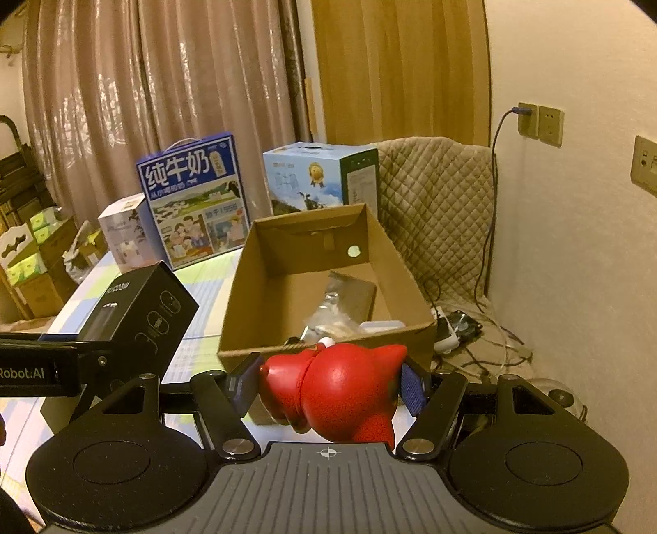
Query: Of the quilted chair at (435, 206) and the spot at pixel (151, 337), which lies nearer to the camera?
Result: The spot at pixel (151, 337).
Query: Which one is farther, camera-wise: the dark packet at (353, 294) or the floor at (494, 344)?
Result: The floor.
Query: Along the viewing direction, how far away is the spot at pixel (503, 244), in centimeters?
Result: 85.1 centimeters.
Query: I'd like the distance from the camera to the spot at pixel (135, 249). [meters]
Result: 0.657 meters.
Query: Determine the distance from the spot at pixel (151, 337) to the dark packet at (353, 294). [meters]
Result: 0.356 meters.
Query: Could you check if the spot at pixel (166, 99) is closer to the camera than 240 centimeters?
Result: Yep.
